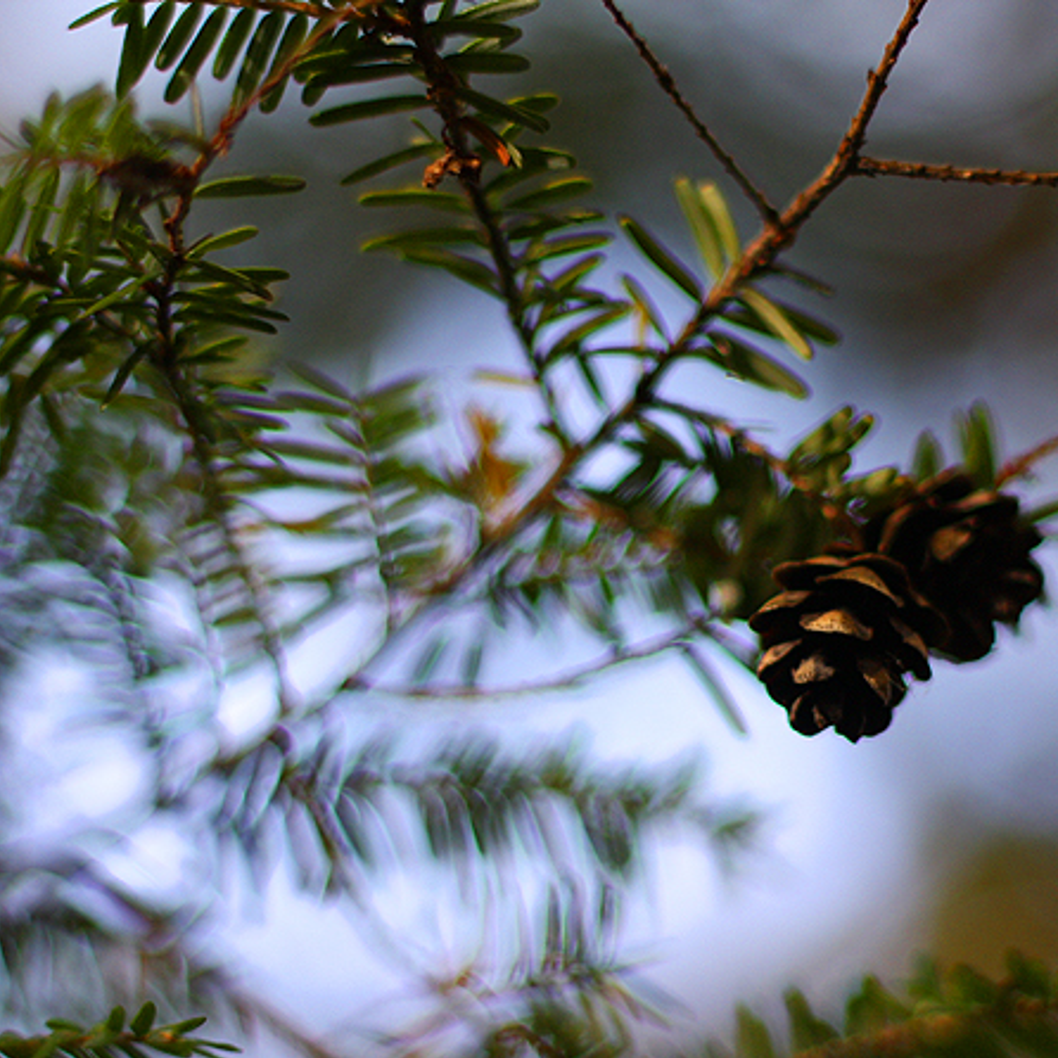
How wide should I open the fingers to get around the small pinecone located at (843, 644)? Approximately 1.7 cm
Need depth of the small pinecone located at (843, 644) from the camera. Approximately 11.8 cm
